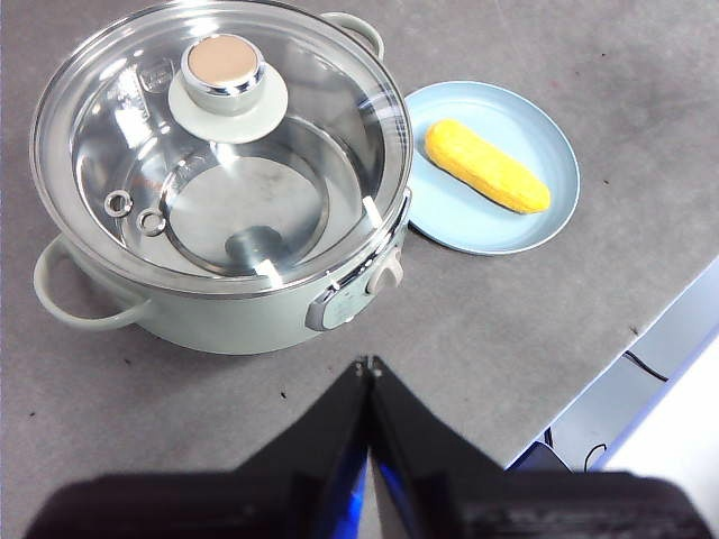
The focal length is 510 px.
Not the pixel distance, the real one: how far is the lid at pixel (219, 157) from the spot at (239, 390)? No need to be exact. 21 cm
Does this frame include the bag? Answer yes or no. No
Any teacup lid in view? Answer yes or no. No
